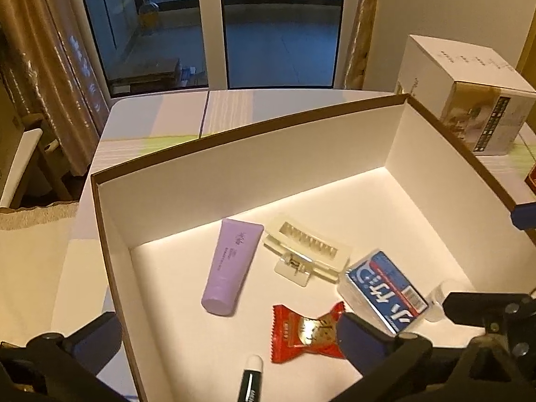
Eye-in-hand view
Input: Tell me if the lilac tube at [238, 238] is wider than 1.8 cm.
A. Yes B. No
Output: A.
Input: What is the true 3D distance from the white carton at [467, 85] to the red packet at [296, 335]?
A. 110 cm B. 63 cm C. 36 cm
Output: C.
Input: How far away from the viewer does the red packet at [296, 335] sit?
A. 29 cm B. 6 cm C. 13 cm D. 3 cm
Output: A.
